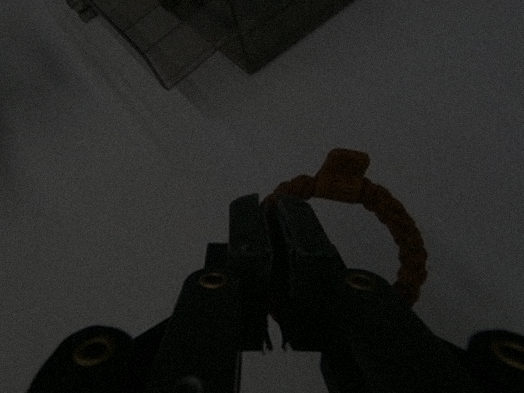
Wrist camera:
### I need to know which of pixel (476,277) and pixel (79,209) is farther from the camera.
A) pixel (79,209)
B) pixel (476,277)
A

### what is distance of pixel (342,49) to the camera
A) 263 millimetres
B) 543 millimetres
A

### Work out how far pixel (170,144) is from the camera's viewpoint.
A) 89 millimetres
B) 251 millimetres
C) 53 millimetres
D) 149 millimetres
B

